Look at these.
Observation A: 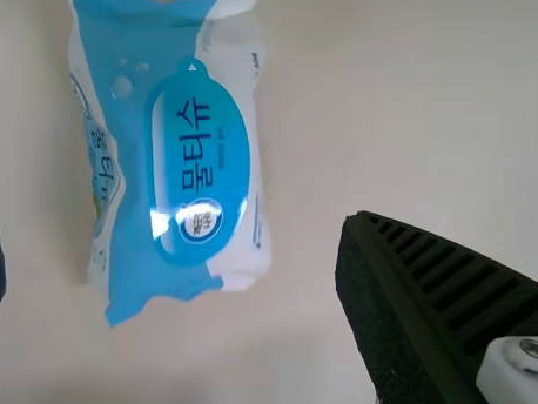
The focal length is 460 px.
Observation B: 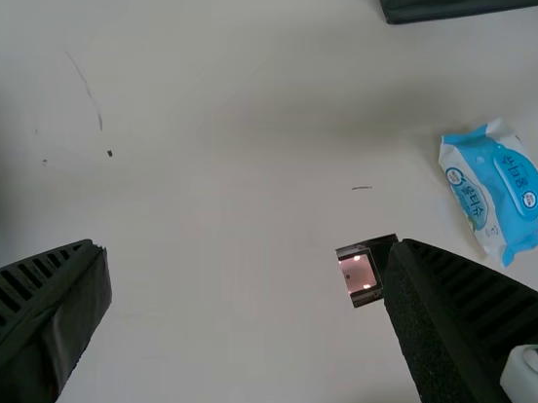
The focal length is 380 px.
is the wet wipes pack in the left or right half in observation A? left
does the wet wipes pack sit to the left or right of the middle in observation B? right
